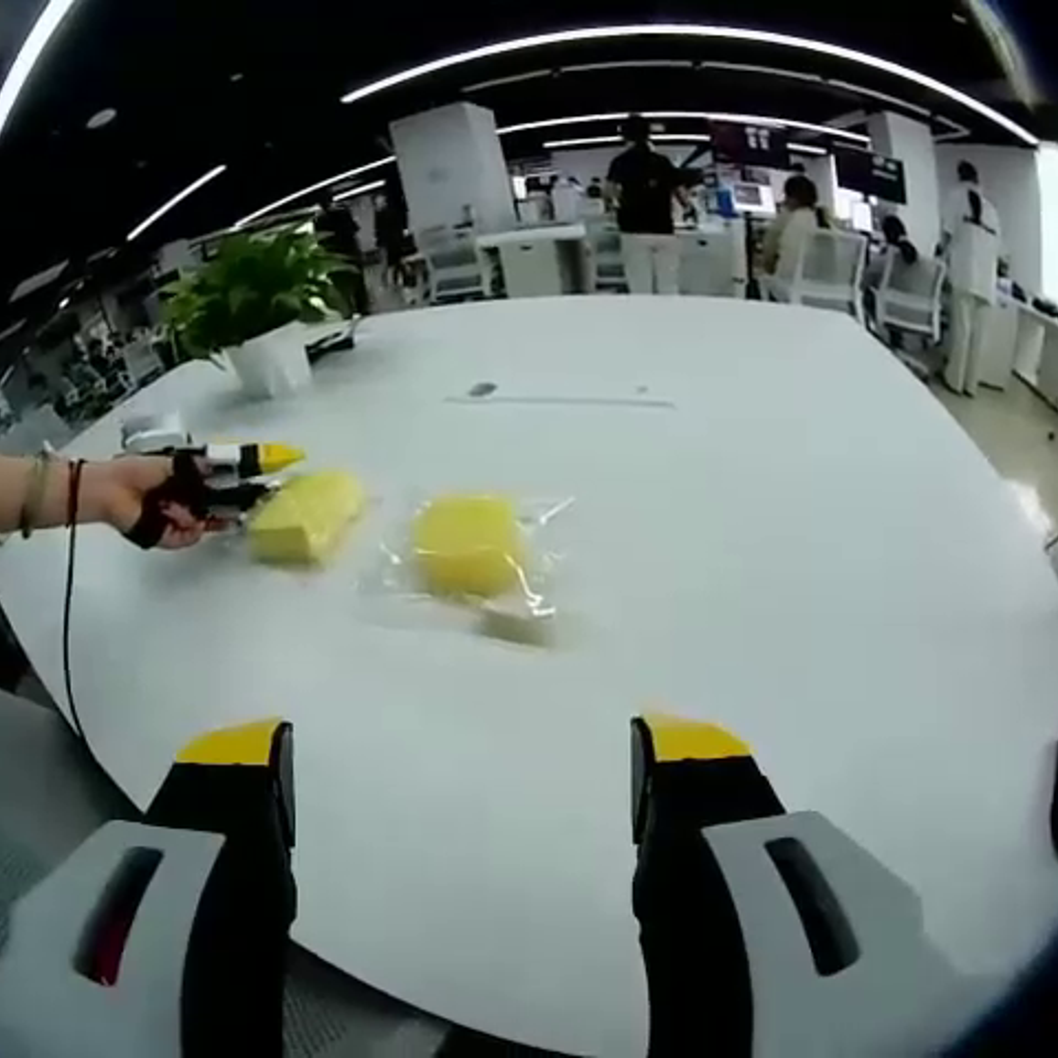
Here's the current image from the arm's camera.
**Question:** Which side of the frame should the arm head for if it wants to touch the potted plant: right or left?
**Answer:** left

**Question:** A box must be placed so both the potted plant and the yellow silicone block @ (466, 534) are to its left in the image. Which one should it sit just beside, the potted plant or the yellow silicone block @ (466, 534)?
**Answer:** the yellow silicone block

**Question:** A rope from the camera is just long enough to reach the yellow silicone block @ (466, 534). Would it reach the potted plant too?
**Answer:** no

